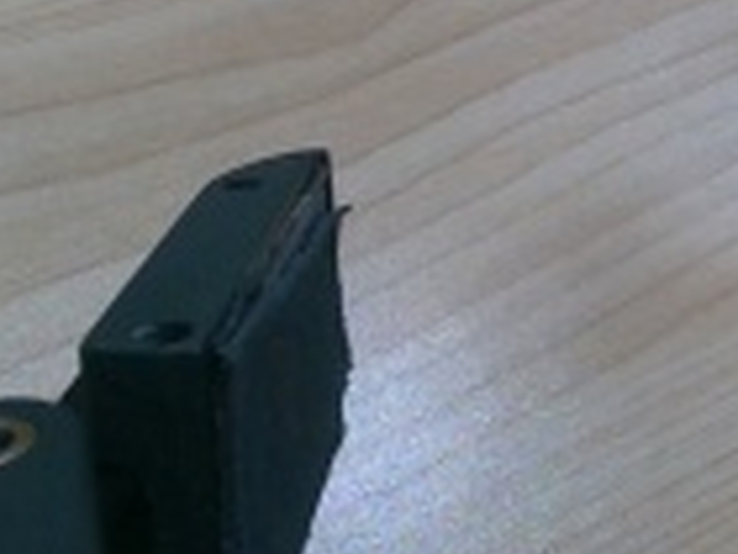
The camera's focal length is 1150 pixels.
Looking at this photo, what's the depth of point (13,535)? Roughly is fine.
approx. 3 inches

What's nearer the camera in this picture, point (556,435) or point (197,430)?
point (197,430)

distance from point (556,435) to point (197,430)? Roughly is fine.
approx. 3 inches

How far is point (629,29) from where the picture was taken? Roughly is fine.
approx. 8 inches

Estimate depth: point (519,240). Roughly is fine.
approx. 7 inches

Need depth of point (550,50) from the camera. Roughly is fine.
approx. 7 inches

